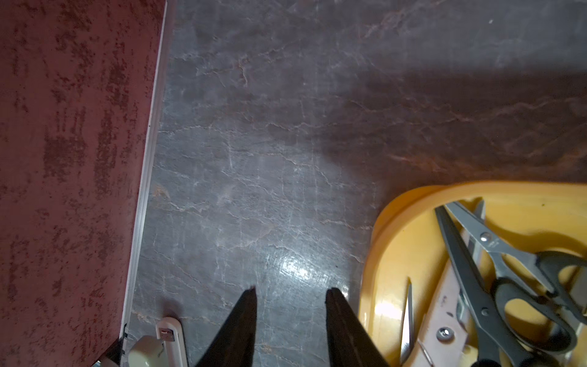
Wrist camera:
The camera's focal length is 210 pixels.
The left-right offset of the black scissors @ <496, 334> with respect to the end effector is 129 mm to the right.
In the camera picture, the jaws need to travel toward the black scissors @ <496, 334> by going down.
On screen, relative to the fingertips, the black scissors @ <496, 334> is lower.
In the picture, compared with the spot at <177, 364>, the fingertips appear higher.
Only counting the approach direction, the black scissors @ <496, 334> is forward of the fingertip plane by 12 mm.
